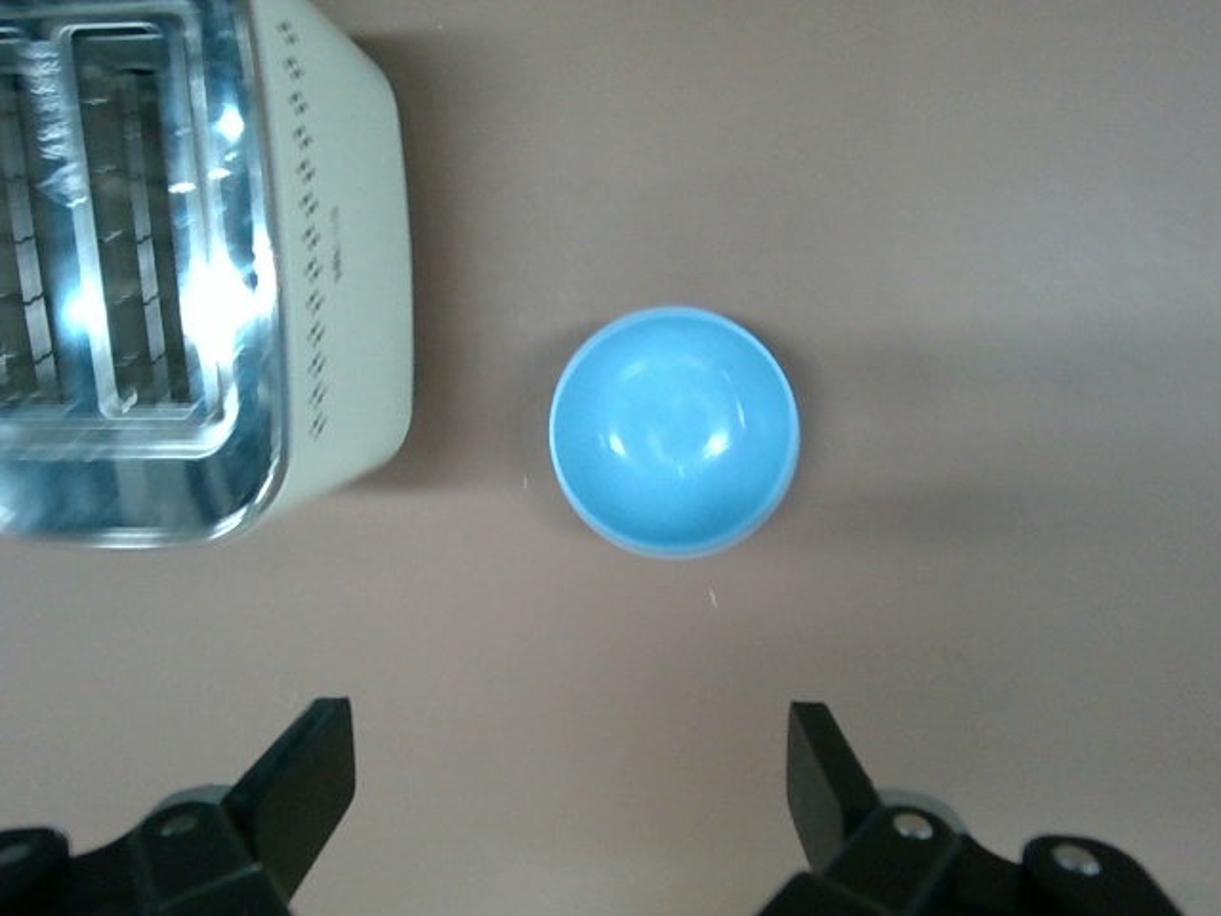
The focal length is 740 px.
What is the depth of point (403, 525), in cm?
47.6
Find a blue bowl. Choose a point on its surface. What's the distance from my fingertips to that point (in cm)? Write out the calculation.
Where the fingertips would meet: pixel (570, 745), depth ≈ 16.4 cm
Blue bowl: pixel (676, 430), depth ≈ 43.5 cm
Forward = object depth − fingertip depth = 43.5 − 16.4 = 27.1 cm
Right of the fingertips ≈ 4.5 cm
Down from the fingertips ≈ -8.3 cm
Distance = √(forward² + right² + down²) = √(27.1² + 4.5² + (-8.3)²) = 28.7 cm
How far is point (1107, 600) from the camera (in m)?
0.452
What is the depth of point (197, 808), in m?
0.111
